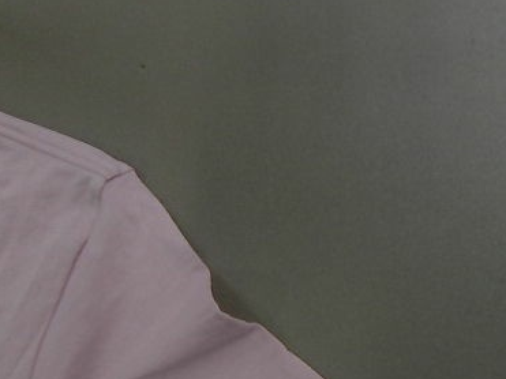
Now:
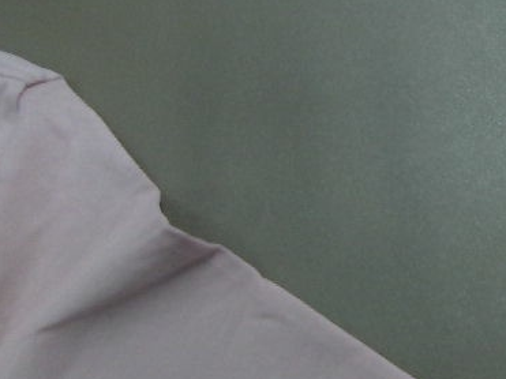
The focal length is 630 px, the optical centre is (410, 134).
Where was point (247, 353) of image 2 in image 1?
out of view
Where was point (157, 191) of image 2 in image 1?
[207, 272]
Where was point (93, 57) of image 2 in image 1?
[157, 153]
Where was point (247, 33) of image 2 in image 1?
[279, 138]
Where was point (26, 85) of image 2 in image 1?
[106, 179]
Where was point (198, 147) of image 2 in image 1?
[239, 237]
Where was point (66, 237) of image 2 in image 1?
[138, 306]
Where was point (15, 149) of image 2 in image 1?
[99, 232]
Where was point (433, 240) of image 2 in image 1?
[416, 327]
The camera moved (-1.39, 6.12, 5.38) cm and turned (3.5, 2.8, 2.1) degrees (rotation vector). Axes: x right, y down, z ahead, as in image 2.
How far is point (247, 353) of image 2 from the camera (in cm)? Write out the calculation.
Same point in image 1: out of view, so can't triangulate
Depth ≈ 18.7 cm
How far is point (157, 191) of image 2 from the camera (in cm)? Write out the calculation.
Same point in image 1: (207, 272)
Lens distortion: small
Corrected for the turn = (207, 272) rotated by (-3.5, -2.8, -2.1) degrees = (175, 324)
Disparity in y = 324 − 191 = 133 px
Pixels from centre = 324 − 134 = 190 px
Depth = (focal length × move down − pixels from centre × move ahead) / disparity = (630 × 6.12 − 190 × 5.38) / 133 = (3855.6 − 1022.2) / 133 = 2833.4 / 133 = 21.3 cm
